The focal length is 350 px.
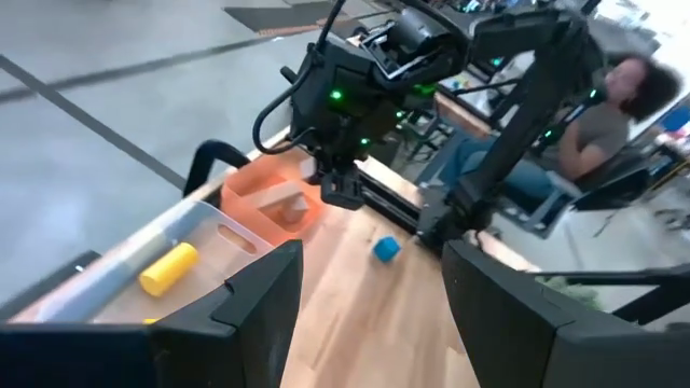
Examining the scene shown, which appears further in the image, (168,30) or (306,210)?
(168,30)

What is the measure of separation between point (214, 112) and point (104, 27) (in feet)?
3.355

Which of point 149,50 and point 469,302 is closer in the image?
point 469,302

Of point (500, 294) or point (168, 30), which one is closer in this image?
point (500, 294)

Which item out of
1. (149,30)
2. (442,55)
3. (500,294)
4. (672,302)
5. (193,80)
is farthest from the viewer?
(149,30)

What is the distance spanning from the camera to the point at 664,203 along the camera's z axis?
14.115ft

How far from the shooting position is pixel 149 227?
0.396 metres

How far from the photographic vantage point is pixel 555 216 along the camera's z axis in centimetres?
183.7

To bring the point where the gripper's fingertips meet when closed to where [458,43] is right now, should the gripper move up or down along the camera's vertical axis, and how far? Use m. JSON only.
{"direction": "up", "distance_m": 0.176}

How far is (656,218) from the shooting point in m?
4.527

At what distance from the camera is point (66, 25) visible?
217.6 centimetres

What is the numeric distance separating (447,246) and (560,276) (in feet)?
2.041

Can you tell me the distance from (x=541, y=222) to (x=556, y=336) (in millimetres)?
2097

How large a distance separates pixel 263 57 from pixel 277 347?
3.473 metres

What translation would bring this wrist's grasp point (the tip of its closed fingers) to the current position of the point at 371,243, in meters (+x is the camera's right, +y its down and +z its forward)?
(0.034, 0.064, 0.525)

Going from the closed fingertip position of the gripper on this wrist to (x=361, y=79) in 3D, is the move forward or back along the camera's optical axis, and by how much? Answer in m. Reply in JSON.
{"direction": "forward", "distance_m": 0.242}

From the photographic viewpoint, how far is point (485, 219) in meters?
0.661

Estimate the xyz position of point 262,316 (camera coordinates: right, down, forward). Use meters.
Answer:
(-0.016, 0.023, 0.067)

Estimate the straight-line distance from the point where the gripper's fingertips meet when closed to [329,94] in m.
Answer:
0.279

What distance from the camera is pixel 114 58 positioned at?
7.103 ft

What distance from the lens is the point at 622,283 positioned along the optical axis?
0.619 meters

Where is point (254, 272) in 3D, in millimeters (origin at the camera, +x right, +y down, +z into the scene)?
(-21, 17, 80)

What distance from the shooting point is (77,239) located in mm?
1266

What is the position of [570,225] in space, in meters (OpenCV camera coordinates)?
(2.179, 0.277, 3.376)

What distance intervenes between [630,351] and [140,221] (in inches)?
65.44

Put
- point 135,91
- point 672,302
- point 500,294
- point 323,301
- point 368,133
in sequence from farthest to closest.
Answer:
point 135,91, point 672,302, point 323,301, point 368,133, point 500,294

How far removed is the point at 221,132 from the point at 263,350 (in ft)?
7.355
